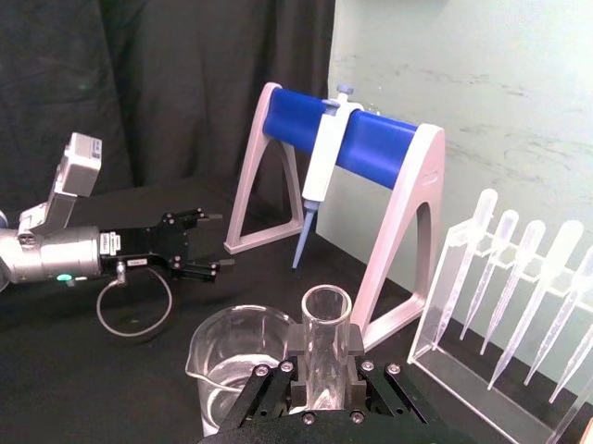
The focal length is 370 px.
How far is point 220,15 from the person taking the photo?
755 mm

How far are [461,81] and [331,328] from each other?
0.721m

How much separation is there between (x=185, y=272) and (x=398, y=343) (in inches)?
11.24

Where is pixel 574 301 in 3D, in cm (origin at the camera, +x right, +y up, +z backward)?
(22.6, -6.4, -29.3)

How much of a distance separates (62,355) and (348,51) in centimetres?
84.0

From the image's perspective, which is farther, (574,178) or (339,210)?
(339,210)

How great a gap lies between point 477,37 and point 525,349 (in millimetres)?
626

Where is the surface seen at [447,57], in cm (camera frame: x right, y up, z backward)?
(29.8, 32.6, -71.4)

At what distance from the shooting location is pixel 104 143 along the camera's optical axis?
2.441 ft

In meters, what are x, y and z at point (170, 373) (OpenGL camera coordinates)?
(-0.142, -0.170, -0.410)

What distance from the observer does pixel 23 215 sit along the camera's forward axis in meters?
0.359

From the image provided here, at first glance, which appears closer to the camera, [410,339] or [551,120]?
[410,339]

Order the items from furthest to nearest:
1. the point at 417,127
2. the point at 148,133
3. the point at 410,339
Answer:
the point at 148,133, the point at 410,339, the point at 417,127

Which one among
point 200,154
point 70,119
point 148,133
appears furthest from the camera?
point 200,154

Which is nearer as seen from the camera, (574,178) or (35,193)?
(574,178)

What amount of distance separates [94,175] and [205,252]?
0.325 meters

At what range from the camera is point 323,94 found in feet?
2.964

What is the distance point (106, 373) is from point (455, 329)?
0.448 m

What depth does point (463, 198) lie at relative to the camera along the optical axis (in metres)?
0.771

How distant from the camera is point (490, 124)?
2.255 ft

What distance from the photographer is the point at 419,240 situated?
0.459 metres

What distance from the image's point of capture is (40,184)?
2.340ft

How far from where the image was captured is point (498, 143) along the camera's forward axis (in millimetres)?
687
